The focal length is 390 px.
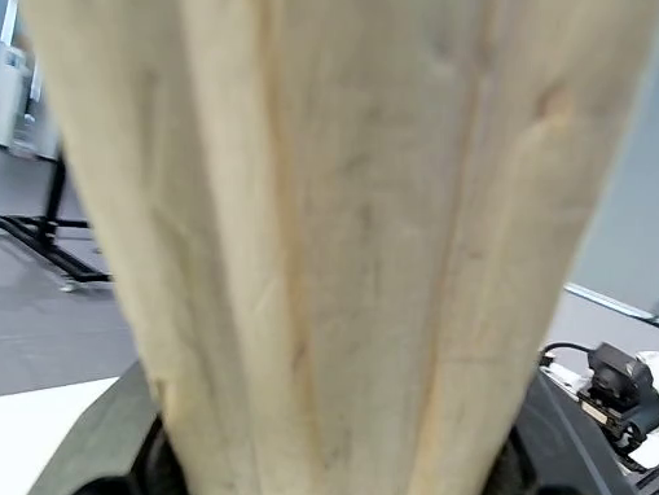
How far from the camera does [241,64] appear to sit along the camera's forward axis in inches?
1.49

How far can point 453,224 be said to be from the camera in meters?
0.042

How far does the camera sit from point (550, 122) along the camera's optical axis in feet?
0.126

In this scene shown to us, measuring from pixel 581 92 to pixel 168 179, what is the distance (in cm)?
4.2

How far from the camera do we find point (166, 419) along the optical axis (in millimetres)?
56

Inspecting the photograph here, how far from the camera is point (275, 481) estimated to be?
0.060m

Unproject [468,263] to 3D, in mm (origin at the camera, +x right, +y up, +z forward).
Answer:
(16, -2, 43)

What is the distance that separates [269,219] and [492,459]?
0.047 metres

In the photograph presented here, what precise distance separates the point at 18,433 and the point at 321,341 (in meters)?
0.484

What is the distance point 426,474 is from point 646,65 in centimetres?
5.7

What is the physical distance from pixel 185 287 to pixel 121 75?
0.022 m

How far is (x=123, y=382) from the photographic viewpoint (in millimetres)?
65

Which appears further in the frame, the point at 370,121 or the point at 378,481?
the point at 378,481

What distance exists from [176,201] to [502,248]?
36mm

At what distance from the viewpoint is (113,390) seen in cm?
6.4

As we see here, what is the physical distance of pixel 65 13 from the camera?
37 mm

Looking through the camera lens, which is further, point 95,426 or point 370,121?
point 95,426

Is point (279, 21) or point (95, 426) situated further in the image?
point (95, 426)

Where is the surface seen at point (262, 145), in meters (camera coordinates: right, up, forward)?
(-0.007, 0.010, 0.040)

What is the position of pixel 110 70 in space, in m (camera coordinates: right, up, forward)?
(-0.021, 0.017, 0.039)

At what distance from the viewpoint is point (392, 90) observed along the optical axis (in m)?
0.037
